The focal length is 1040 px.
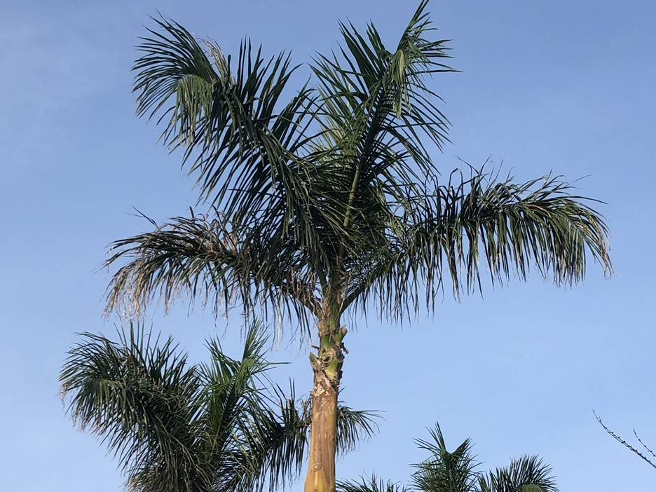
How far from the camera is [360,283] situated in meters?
13.8

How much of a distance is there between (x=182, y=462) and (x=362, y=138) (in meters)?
8.25

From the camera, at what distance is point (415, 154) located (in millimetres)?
13536

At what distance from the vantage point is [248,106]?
13.2m

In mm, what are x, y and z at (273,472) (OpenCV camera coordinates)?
(-1036, 4301, 19476)

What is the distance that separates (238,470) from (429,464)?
6.99m

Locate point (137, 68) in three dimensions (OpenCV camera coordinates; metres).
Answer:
(-2.39, -2.21, 13.43)

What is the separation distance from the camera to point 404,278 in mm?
13929

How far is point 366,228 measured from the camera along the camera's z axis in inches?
541

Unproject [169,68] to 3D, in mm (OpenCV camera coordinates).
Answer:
(-1954, -2178, 13222)

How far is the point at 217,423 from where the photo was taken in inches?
769

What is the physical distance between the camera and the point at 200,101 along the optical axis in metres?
12.9

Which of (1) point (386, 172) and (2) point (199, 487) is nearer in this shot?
(1) point (386, 172)

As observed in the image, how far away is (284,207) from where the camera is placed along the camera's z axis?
13.4 meters

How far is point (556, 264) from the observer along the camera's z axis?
13.6m

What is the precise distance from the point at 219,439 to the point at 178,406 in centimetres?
98

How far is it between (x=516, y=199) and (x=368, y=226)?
6.62 feet

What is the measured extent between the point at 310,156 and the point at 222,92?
55.4 inches

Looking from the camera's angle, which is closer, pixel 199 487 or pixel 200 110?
pixel 200 110

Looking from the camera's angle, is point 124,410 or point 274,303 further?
point 124,410

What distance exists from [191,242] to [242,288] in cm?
104
